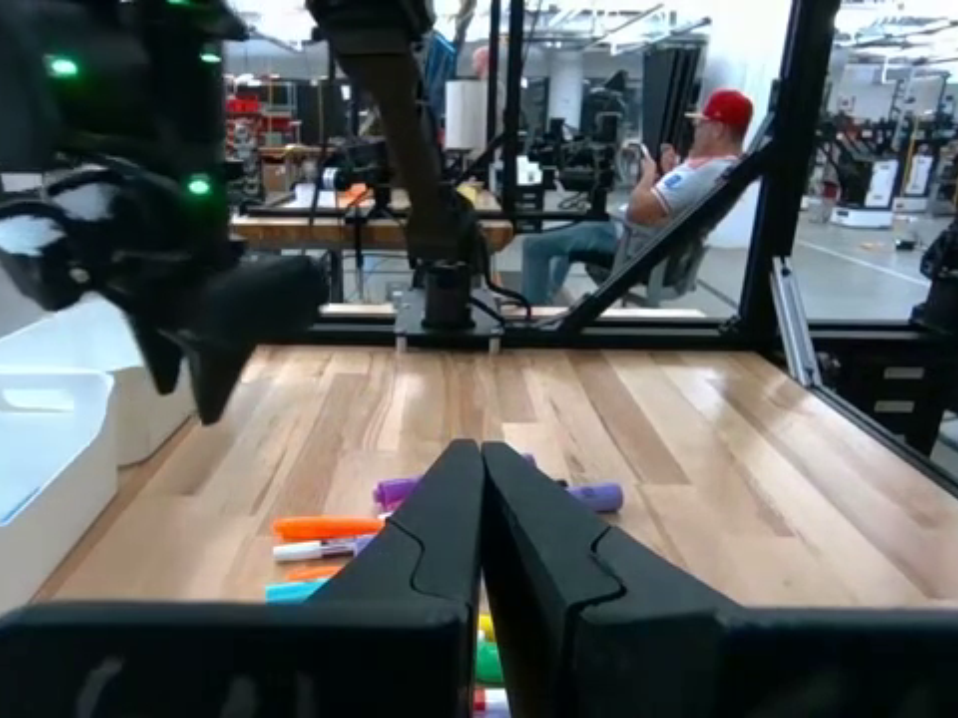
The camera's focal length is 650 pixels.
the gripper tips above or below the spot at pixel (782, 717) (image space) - Above.
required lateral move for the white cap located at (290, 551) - Left.
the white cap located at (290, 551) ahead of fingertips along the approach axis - 23 centimeters.
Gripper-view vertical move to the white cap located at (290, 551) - Down.
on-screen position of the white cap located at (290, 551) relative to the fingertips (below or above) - Below.
